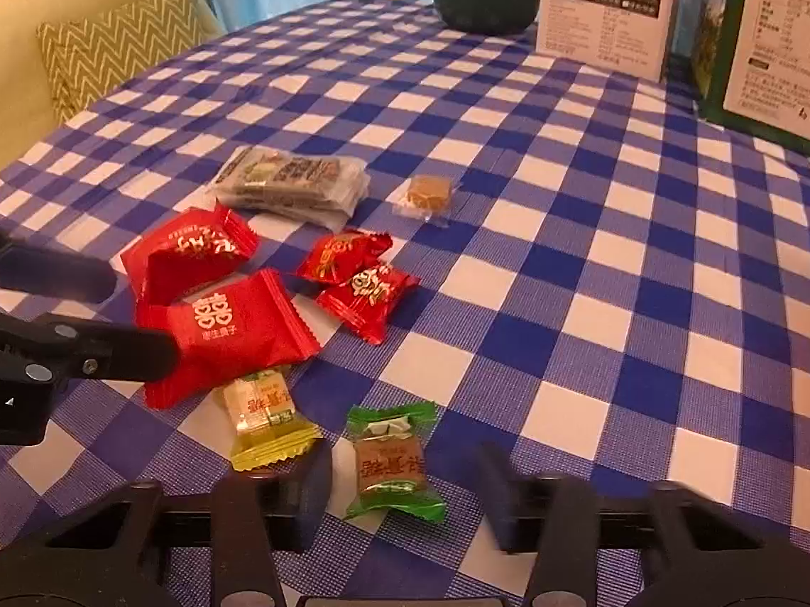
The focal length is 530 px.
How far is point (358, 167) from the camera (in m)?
0.276
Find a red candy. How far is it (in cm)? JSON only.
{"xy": [366, 299], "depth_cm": 21.0}
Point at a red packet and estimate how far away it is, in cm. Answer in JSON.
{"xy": [244, 328], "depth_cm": 18.9}
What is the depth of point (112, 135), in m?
0.365
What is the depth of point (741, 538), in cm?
6.6
